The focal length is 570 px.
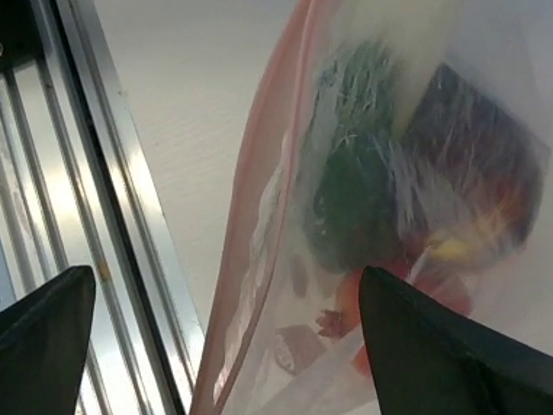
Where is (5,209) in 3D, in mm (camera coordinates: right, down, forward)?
(-217, 2, 438)

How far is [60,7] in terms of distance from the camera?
46.1 cm

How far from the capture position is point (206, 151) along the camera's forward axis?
1.423ft

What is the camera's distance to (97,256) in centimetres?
42.9

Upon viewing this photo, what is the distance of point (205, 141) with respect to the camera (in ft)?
1.43

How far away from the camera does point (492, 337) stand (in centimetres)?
10.0

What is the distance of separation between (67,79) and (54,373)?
0.39 meters

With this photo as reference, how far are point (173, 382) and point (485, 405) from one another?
366 millimetres

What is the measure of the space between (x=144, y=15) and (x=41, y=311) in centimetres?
39.3

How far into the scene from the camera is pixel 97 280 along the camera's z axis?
426 mm

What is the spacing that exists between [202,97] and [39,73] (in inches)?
5.48

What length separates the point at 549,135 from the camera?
0.42 metres

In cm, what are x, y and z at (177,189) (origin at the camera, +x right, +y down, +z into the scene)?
(-7.6, -1.4, 43.2)

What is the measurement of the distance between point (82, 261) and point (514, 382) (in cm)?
39.6

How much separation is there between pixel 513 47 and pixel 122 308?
0.35 meters

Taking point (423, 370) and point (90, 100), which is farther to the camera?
point (90, 100)

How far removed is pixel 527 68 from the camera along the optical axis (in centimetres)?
42.6

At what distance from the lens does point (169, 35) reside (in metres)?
0.45

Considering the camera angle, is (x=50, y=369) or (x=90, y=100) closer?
(x=50, y=369)

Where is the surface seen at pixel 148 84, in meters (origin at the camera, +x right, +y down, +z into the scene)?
(-0.102, -0.097, 0.444)
